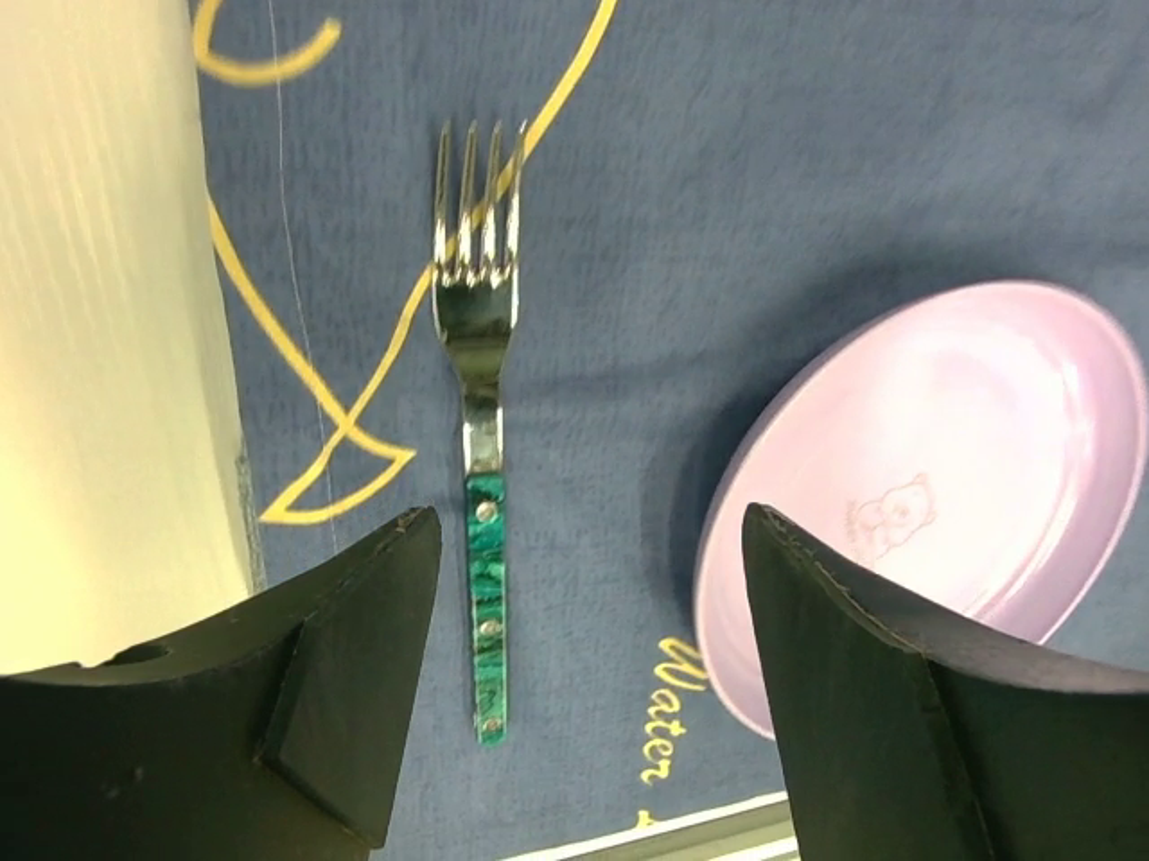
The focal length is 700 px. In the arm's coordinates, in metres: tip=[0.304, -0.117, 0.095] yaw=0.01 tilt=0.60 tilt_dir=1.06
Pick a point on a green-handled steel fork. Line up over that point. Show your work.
Green-handled steel fork: pixel (482, 467)
Where the gripper would land: (513, 413)
Gap right in the image: about -0.011 m
Gap up in the image: about -0.016 m
Image right, in the arm's axes = (cos(yaw), sin(yaw)) = (cos(0.01), sin(0.01)) = (1.000, 0.010)
Image up, in the arm's axes = (-sin(yaw), cos(yaw)) = (-0.010, 1.000)
Move = gap right * image right + gap up * image up = -0.011 * (1.000, 0.010) + (-0.016) * (-0.010, 1.000) = (-0.011, -0.016) m
Goal = tip + move = (0.304, -0.117) + (-0.011, -0.016) = (0.293, -0.133) m
Distance to move = sqrt((-0.011)^2 + (-0.016)^2) = 0.019 m
Lined up before moving (within 0.02 m)? 0.019 < 0.02, so yes
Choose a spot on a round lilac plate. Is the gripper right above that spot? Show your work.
Round lilac plate: pixel (934, 487)
Where the gripper would land: (513, 413)
Gap right in the image: about 0.170 m
Gap up in the image: about -0.053 m
Image right, in the arm's axes = (cos(yaw), sin(yaw)) = (cos(0.01), sin(0.01)) = (1.000, 0.010)
Image up, in the arm's axes = (-sin(yaw), cos(yaw)) = (-0.010, 1.000)
Move = gap right * image right + gap up * image up = 0.170 * (1.000, 0.010) + (-0.053) * (-0.010, 1.000) = (0.171, -0.051) m
Goal = tip + move = (0.304, -0.117) + (0.171, -0.051) = (0.475, -0.168) m
Distance to move = sqrt(0.171^2 + (-0.051)^2) = 0.178 m
Lined up (within 0.02 m)? 0.178 >= 0.02, so no
